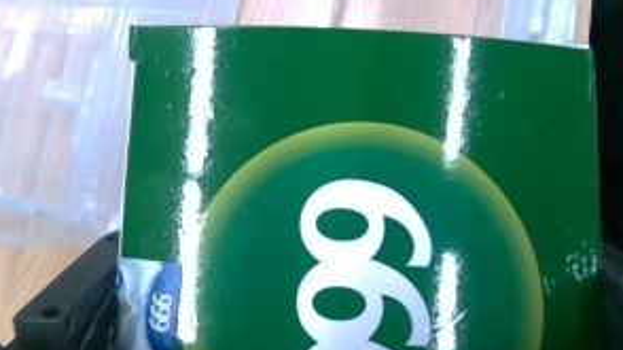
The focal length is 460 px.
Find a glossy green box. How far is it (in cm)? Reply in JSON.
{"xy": [363, 191], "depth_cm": 7.3}
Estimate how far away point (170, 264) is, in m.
0.074
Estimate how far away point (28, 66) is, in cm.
35.2
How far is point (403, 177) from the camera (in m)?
0.073
